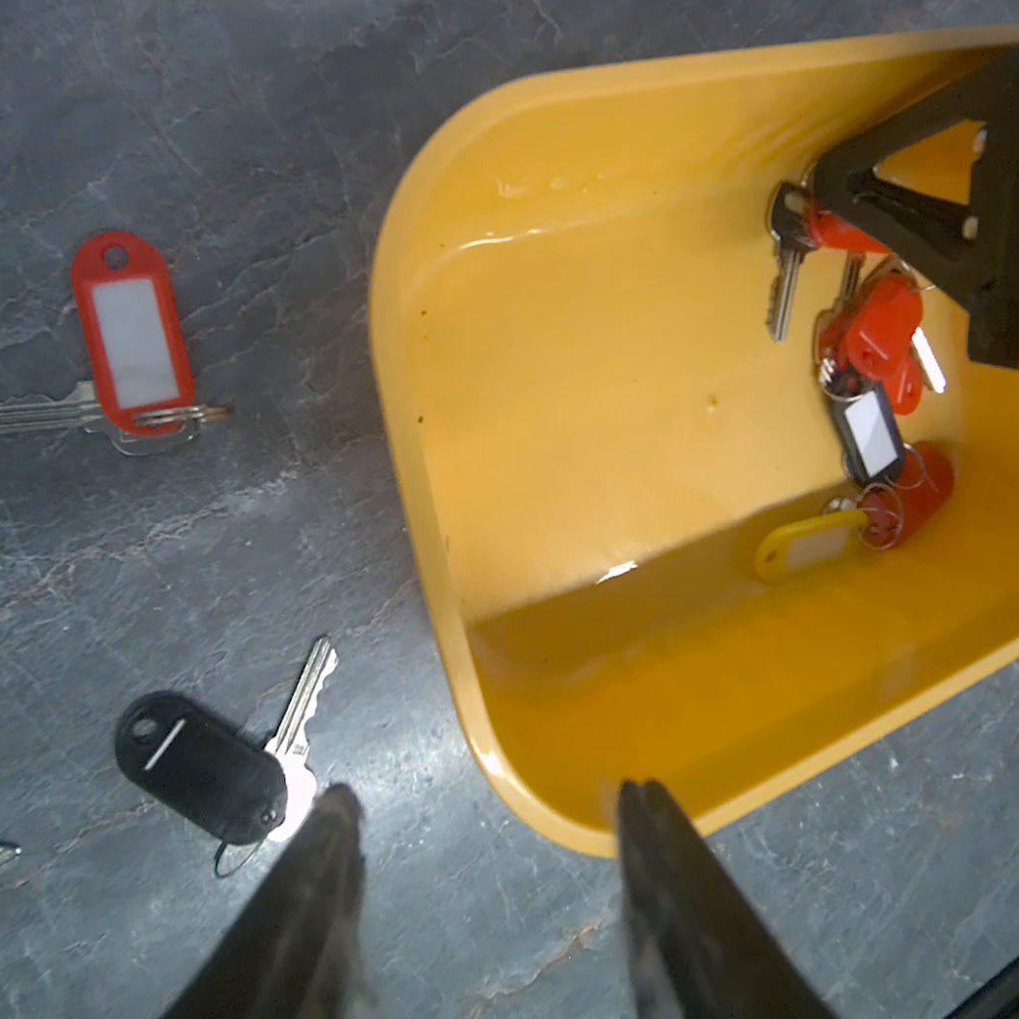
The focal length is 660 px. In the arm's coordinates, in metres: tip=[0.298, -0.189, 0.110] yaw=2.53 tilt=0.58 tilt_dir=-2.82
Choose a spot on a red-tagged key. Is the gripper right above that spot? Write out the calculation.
Red-tagged key: at (791, 252)
Spot straight below the gripper: (362, 619)
Gap right in the image ~ 0.152 m
Gap up in the image ~ 0.111 m
Image right, in the arm's axes = (cos(yaw), sin(yaw)) = (cos(2.53), sin(2.53)) = (-0.819, 0.574)
Image up, in the arm's axes = (-sin(yaw), cos(yaw)) = (-0.574, -0.819)
Move = gap right * image right + gap up * image up = 0.152 * (-0.819, 0.574) + 0.111 * (-0.574, -0.819) = (-0.188, -0.004) m
New position = tip + move = (0.298, -0.189) + (-0.188, -0.004) = (0.110, -0.193) m
Distance to move = sqrt((-0.188)**2 + (-0.004)**2) = 0.188 m
Lined up (within 0.02 m)? 0.188 >= 0.02, so no
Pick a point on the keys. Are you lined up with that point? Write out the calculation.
Keys: at (873, 346)
Spot straight below the gripper: (362, 619)
Gap right in the image ~ 0.181 m
Gap up in the image ~ 0.079 m
Image right, in the arm's axes = (cos(yaw), sin(yaw)) = (cos(2.53), sin(2.53)) = (-0.819, 0.574)
Image up, in the arm's axes = (-sin(yaw), cos(yaw)) = (-0.574, -0.819)
Move = gap right * image right + gap up * image up = 0.181 * (-0.819, 0.574) + 0.079 * (-0.574, -0.819) = (-0.194, 0.039) m
New position = tip + move = (0.298, -0.189) + (-0.194, 0.039) = (0.104, -0.150) m
Distance to move = sqrt((-0.194)**2 + 0.039**2) = 0.198 m
Lined up (within 0.02 m)? 0.198 >= 0.02, so no
